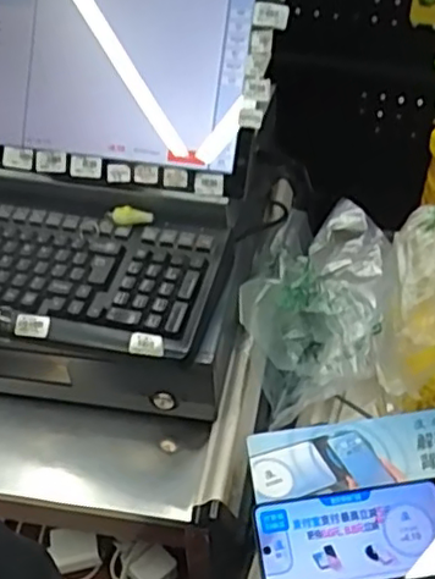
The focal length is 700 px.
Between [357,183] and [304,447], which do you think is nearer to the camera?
[304,447]

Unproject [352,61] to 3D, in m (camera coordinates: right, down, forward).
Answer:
(0.178, -0.300, 0.934)

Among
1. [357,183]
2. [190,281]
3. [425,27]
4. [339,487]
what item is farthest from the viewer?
[357,183]

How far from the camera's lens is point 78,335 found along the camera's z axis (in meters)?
0.64

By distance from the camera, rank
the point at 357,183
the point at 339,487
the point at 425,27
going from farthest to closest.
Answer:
1. the point at 357,183
2. the point at 425,27
3. the point at 339,487

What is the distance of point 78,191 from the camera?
2.432 ft

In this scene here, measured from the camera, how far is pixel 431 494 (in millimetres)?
569

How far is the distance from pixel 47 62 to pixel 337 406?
0.48 meters

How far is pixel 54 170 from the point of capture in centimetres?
70.0

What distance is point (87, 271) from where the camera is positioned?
2.206 feet

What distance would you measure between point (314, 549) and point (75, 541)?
35.0 cm

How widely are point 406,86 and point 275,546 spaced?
638 mm

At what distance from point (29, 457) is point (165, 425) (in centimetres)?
14.7

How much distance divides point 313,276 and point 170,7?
0.33 metres

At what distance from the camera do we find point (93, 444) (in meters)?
0.72

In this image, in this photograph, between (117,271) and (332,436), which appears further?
(117,271)

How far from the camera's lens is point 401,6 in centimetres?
85.6

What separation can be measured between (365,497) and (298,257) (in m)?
0.33

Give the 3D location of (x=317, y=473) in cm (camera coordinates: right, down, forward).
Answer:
(8.4, 15.6, 58.7)

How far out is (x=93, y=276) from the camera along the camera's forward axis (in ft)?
2.19

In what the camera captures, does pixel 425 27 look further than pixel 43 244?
Yes

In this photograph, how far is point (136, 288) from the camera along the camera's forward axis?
65.0 cm

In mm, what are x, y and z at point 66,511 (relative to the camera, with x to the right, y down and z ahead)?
(-142, 209, 649)
